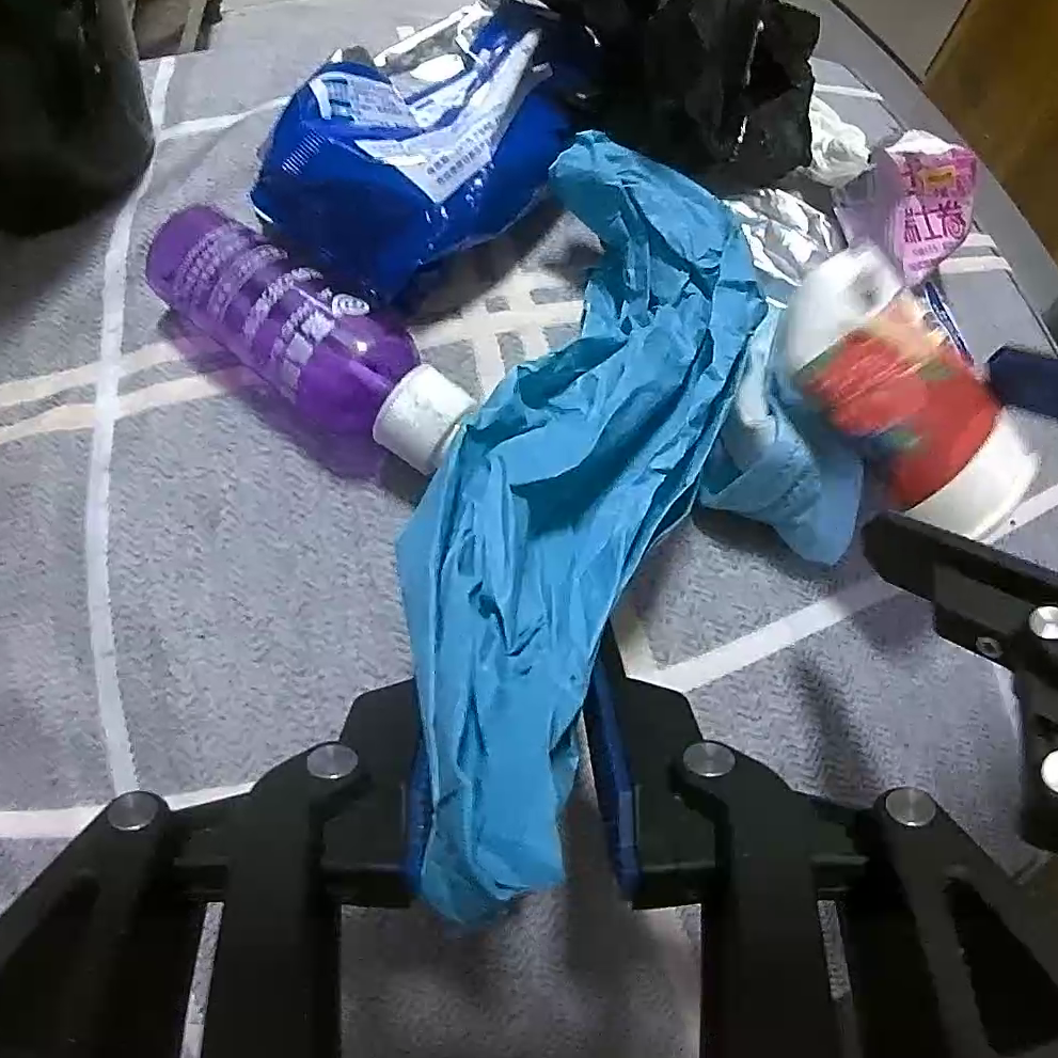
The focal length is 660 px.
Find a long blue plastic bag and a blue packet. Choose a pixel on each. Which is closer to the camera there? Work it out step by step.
Long blue plastic bag: at (562, 466), depth ≈ 10.9 cm
Blue packet: at (412, 158), depth ≈ 16.5 cm
Depths: 10.9 < 16.5
Answer: long blue plastic bag
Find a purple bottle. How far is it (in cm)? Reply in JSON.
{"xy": [285, 316], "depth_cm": 15.3}
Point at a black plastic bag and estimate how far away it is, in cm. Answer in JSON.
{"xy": [688, 49], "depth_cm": 15.8}
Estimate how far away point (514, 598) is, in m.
0.10
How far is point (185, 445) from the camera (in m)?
0.16
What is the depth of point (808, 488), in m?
0.15
